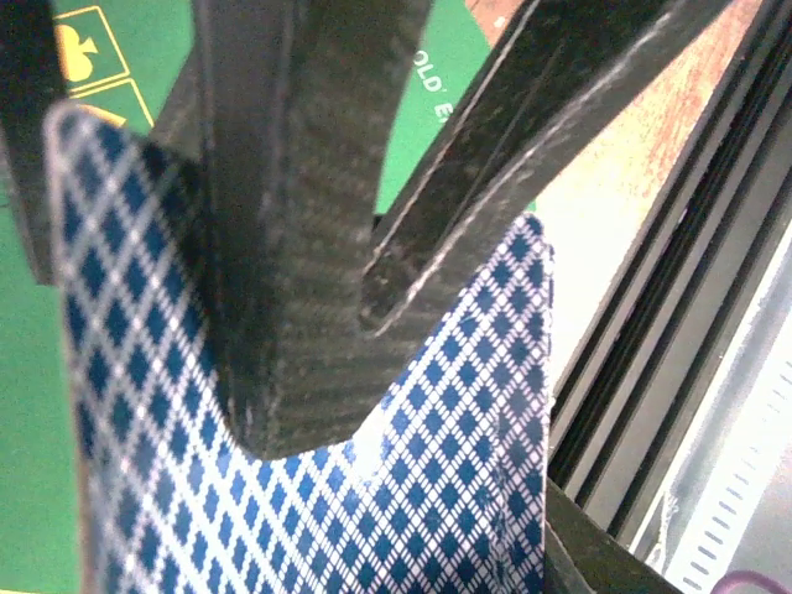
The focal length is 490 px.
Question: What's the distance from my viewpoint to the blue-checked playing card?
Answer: Depth: 6.2 centimetres.

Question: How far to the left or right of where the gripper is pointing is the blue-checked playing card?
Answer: Should be 0.3 centimetres to the right.

